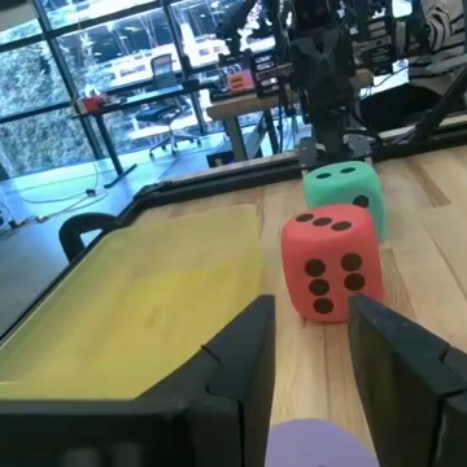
Quick one: the red die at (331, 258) narrower than 4 cm? (yes/no)
Answer: No
To get to the yellow tray at (164, 283), which way along the depth axis does the red die move, closer to the camera or farther from it?
Answer: Farther
Which way across the photo must the yellow tray at (164, 283) be dragged so that it reaches the red die? Answer right or left.
Answer: Right
